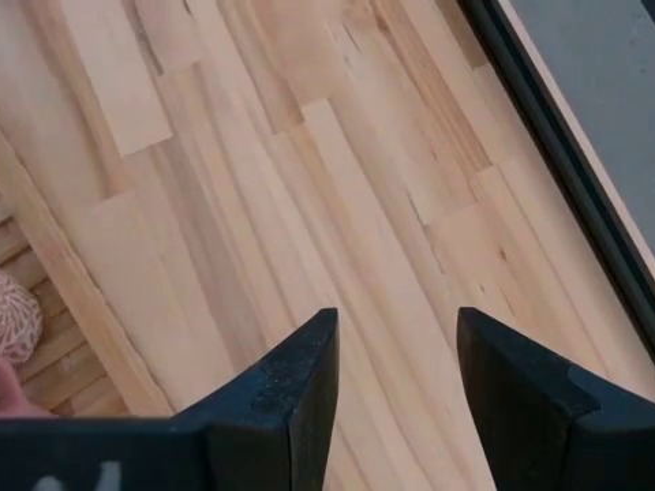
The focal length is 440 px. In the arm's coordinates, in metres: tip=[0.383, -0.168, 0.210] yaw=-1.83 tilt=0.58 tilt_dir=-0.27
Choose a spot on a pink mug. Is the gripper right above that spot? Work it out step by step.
Pink mug: at (14, 407)
Going straight down, the gripper lands at: (374, 338)
Offset right in the picture ≈ -0.230 m
Offset up in the picture ≈ -0.045 m
Picture right, in the arm's axes = (cos(yaw), sin(yaw)) = (cos(-1.83), sin(-1.83)) = (-0.256, -0.967)
Picture up, in the arm's axes = (-sin(yaw), cos(yaw)) = (0.967, -0.256)
Move = offset right × picture right + offset up × picture up = -0.230 × (-0.256, -0.967) + (-0.045) × (0.967, -0.256) = (0.015, 0.234) m
Target = tip + move = (0.383, -0.168) + (0.015, 0.234) = (0.398, 0.066) m
Length of the move = √(0.015² + 0.234²) = 0.234 m
Lined up (within 0.02 m)? 0.234 ≥ 0.02, so no
